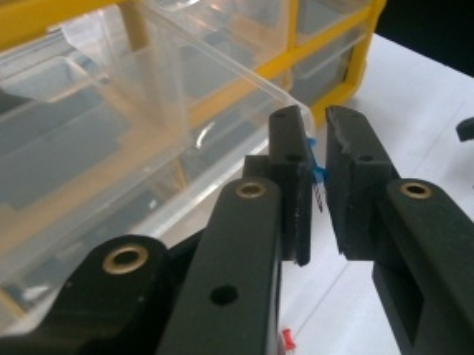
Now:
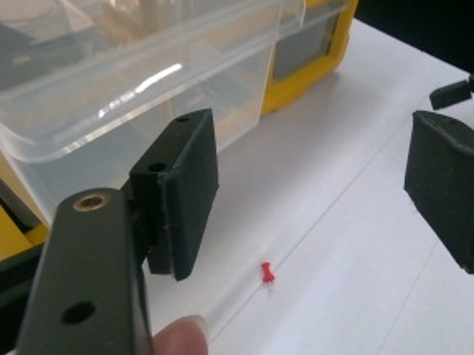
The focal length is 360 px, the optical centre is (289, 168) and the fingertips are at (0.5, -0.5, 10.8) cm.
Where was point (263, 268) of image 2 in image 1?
[283, 335]
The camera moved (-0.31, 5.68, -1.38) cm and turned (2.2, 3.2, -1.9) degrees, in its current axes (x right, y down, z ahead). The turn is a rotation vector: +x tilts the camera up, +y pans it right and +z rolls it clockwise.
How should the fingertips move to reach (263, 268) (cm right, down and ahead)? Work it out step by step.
Match in image 1: (283, 335)
Lens distortion: small
With the camera's turn undone = (283, 335) rotated by (-2.2, -3.2, 1.9) degrees = (257, 352)
Shift in y = 352 - 268 = 84 px
Pixels from centre = 352 - 168 = 184 px
Depth = (focal length · move down - pixels from centre · move ahead) / shift = (360 · 5.68 - 184 · (-1.38)) / 84 = (2044.8 - (-253.92)) / 84 = 2298.72 / 84 = 27.4 cm
Right of the camera = (x - centre x) · depth / focal length = (263 - 289) · 27.4 / 360 = -2.0 cm
Down from the camera = (y - centre y) · depth / focal length = (268 - 168) · 27.4 / 360 = 7.6 cm
From the fingertips = (right, down, depth) - fingertips = (-2.0, 7.6, 27.4) - (0.5, -0.5, 10.8) = (-2.5, 8.1, 16.6) cm
Would the fingertips close on that exact spot? no
